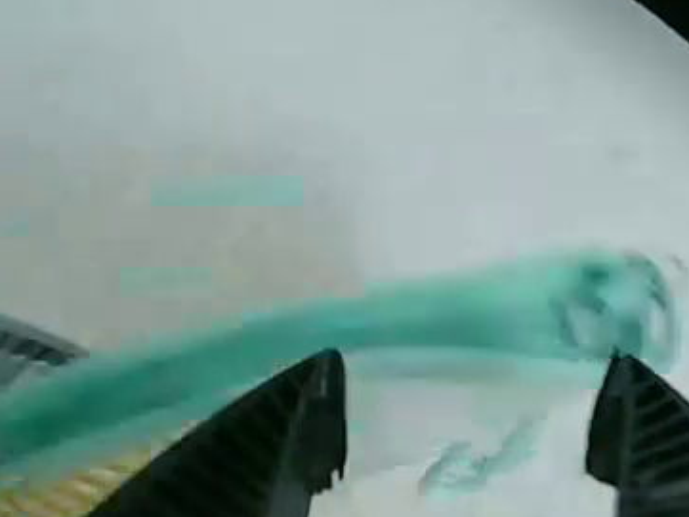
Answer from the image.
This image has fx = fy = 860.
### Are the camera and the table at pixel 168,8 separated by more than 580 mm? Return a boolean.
false

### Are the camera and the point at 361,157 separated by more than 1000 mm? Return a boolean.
false

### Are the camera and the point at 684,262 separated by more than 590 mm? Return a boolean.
false

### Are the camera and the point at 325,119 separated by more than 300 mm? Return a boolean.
true

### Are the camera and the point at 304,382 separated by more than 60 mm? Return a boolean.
true

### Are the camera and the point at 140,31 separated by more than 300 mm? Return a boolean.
true

